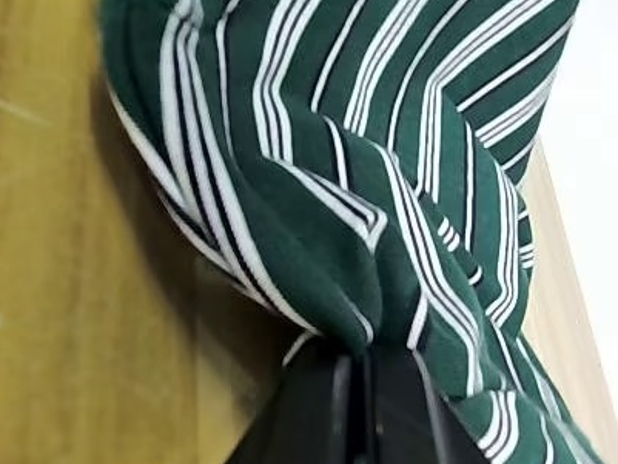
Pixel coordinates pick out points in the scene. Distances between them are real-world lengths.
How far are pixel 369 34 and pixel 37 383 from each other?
0.13m

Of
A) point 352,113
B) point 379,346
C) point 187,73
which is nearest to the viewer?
point 379,346

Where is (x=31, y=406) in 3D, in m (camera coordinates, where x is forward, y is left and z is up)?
(0.079, 0.049, -0.031)

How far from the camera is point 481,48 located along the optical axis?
0.19 meters

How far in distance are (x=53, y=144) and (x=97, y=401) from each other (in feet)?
0.17

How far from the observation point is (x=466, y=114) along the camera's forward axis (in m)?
0.20

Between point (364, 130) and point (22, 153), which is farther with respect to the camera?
point (364, 130)

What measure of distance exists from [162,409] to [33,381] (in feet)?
0.08

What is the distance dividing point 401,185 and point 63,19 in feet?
0.28

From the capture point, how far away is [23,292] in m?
0.09

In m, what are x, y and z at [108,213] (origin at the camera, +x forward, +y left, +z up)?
(0.102, 0.042, 0.004)

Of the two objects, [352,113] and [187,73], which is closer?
[187,73]

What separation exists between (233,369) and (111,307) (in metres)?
0.03

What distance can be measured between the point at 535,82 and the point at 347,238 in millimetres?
153

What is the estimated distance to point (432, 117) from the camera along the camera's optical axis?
0.18 metres

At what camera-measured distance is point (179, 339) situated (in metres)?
0.10

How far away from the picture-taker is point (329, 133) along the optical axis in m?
0.12

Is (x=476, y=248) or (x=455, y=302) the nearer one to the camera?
(x=455, y=302)

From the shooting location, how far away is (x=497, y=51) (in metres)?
0.19

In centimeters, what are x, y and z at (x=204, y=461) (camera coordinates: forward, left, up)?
(9.7, 2.3, -5.1)

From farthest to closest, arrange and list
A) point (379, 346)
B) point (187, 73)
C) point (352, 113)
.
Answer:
point (352, 113) > point (187, 73) > point (379, 346)

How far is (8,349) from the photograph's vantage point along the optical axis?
0.08m

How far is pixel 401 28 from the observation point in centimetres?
16.4
